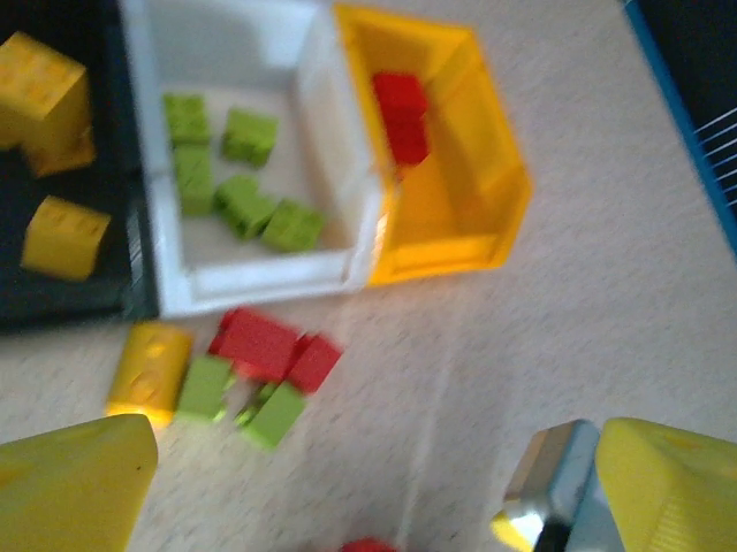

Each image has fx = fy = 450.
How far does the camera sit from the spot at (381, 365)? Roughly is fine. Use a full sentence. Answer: The camera is separated from the spot at (381, 365) by 31 cm.
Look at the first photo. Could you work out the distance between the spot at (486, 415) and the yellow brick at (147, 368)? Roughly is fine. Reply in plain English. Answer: Straight-line distance, the spot at (486, 415) to the yellow brick at (147, 368): 23 cm.
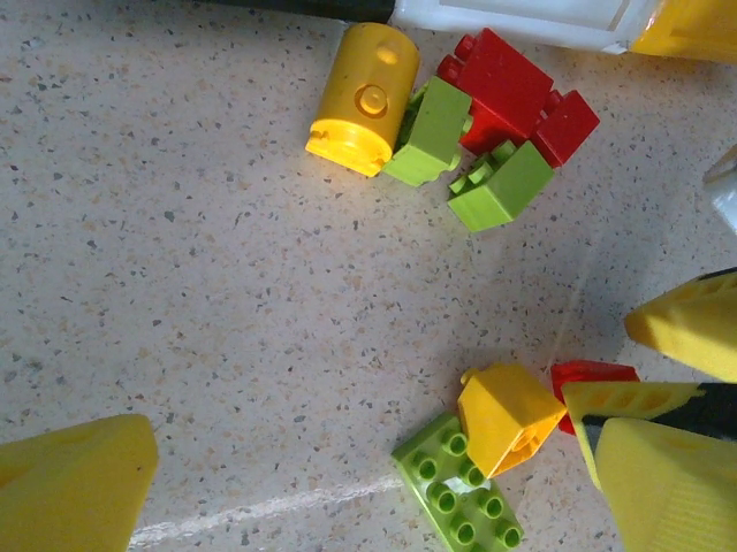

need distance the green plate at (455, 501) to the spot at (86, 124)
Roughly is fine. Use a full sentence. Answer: Going straight from the green plate at (455, 501) to the spot at (86, 124) covers 20 cm.
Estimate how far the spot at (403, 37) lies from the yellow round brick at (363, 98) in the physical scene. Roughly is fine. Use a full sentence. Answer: The segment joining the yellow round brick at (363, 98) and the spot at (403, 37) has a length of 3 cm.
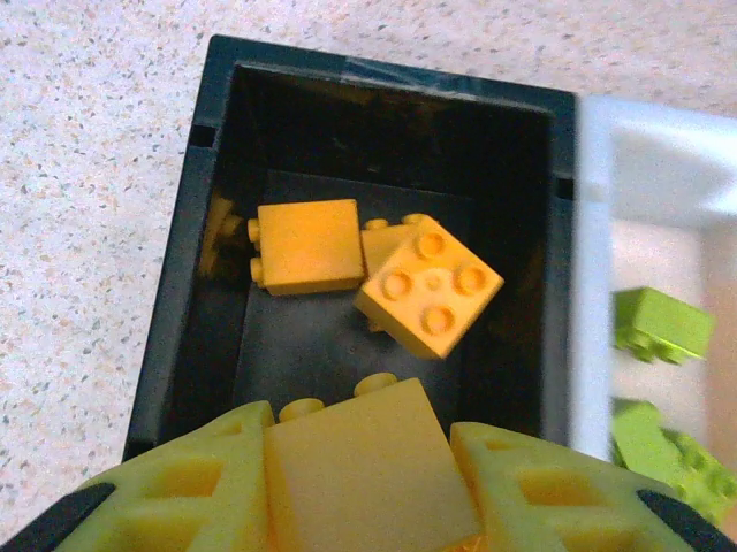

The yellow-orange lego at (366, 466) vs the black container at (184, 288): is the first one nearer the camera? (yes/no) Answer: yes
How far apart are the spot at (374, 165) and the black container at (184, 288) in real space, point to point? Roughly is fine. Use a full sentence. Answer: distance from the spot at (374, 165) to the black container at (184, 288) is roughly 10 cm
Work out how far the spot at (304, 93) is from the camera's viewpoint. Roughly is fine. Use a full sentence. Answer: The spot at (304, 93) appears at a camera distance of 15 cm.
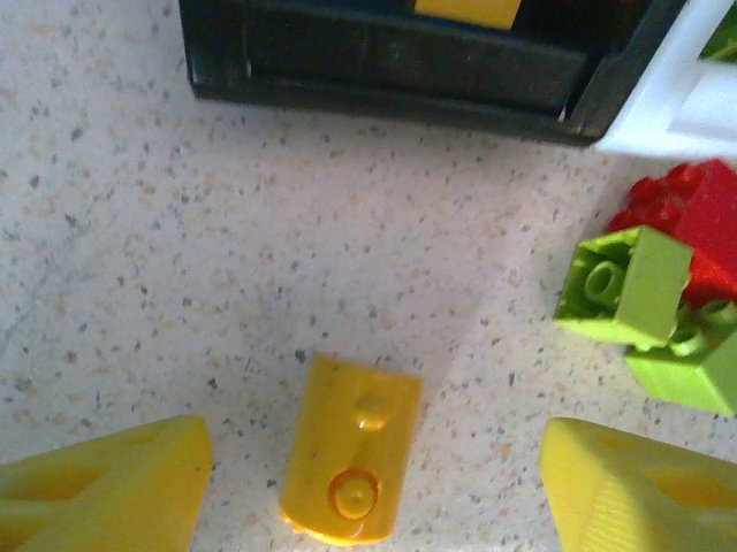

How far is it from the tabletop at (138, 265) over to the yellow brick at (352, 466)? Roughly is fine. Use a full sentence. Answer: In the real scene, the tabletop at (138, 265) and the yellow brick at (352, 466) are separated by 9 cm, point to point.
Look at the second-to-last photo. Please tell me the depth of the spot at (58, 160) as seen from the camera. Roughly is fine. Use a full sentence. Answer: Looking through the camera, the spot at (58, 160) is about 20 cm away.
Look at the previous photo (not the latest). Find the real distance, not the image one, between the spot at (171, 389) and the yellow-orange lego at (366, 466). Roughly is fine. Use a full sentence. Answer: The distance from the spot at (171, 389) to the yellow-orange lego at (366, 466) is 7 cm.
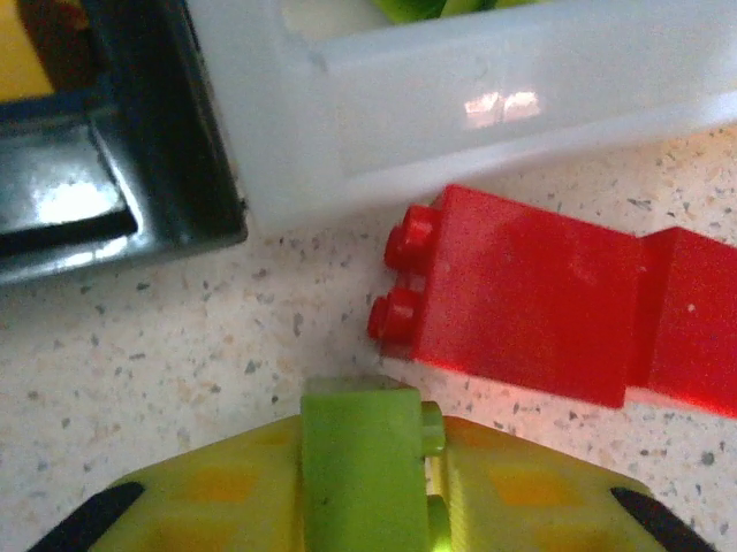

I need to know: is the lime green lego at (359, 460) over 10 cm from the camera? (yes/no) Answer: no
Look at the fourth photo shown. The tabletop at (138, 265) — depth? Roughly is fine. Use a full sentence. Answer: The tabletop at (138, 265) has a depth from the camera of 14 cm.
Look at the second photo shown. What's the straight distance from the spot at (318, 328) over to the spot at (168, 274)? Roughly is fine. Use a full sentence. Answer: In the real scene, the spot at (318, 328) and the spot at (168, 274) are separated by 6 cm, point to point.
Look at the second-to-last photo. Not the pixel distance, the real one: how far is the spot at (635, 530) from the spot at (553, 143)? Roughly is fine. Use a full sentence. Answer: distance from the spot at (635, 530) to the spot at (553, 143) is roughly 11 cm
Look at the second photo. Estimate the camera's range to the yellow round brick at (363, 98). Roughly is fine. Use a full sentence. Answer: The yellow round brick at (363, 98) is at a depth of 16 cm.
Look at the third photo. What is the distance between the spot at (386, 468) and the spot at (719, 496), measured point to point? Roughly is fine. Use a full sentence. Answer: The vector from the spot at (386, 468) to the spot at (719, 496) has a length of 19 cm.
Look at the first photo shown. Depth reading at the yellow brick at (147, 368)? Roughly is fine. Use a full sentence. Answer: The distance between the lens and the yellow brick at (147, 368) is 22 cm.
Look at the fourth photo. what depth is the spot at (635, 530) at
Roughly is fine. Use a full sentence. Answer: Looking through the camera, the spot at (635, 530) is about 6 cm away.
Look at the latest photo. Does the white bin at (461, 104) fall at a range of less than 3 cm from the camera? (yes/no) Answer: no
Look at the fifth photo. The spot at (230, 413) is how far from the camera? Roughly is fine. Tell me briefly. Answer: The spot at (230, 413) sits 10 cm from the camera.
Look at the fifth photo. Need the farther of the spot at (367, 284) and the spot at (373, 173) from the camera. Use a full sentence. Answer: Depth comparison of the spot at (367, 284) and the spot at (373, 173): the farther is the spot at (367, 284).
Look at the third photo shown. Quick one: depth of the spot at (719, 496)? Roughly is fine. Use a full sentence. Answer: From the lens, the spot at (719, 496) is about 18 cm away.
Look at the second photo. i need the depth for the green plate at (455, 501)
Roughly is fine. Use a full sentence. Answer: Along the camera's viewing axis, the green plate at (455, 501) is 18 cm out.
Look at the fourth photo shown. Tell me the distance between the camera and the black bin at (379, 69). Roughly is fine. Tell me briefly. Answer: The depth of the black bin at (379, 69) is 12 cm.
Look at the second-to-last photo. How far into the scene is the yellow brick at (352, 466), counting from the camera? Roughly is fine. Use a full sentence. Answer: Looking through the camera, the yellow brick at (352, 466) is about 12 cm away.
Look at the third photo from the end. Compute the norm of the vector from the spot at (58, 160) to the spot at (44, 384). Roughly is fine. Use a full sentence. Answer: The distance of the spot at (58, 160) from the spot at (44, 384) is about 10 cm.
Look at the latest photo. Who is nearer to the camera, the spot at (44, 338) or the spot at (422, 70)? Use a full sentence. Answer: From the camera's viewpoint, the closer of the spot at (44, 338) and the spot at (422, 70) is the spot at (422, 70).
